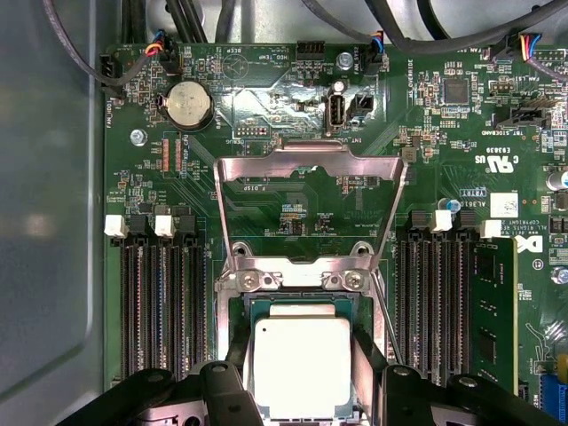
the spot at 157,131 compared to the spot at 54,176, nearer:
The spot at 54,176
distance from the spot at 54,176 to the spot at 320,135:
0.110 m
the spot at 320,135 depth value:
0.163 m
